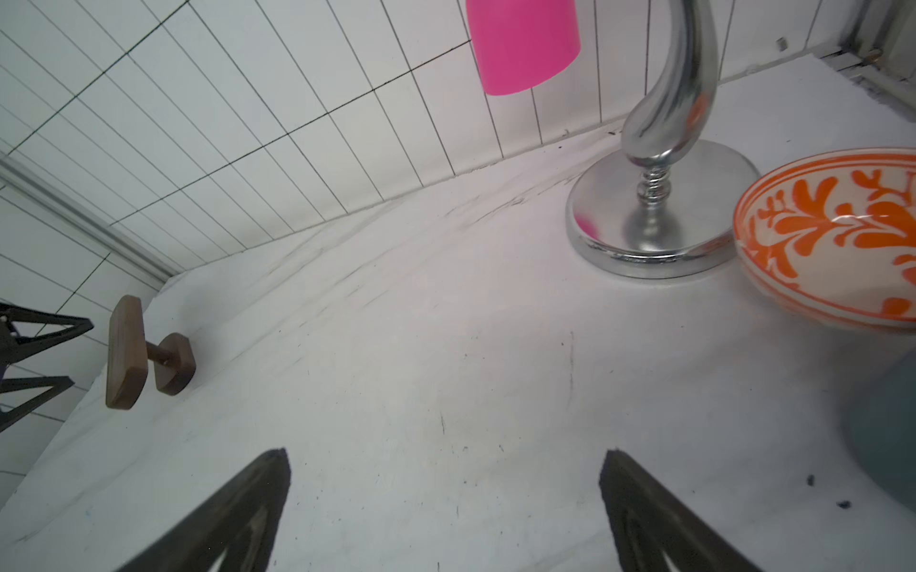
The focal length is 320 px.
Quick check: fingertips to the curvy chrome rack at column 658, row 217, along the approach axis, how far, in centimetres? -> roughly 20.4 centimetres
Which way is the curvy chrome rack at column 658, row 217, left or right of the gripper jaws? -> right
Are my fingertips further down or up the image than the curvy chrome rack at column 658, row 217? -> down
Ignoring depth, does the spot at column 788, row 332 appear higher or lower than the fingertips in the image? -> higher
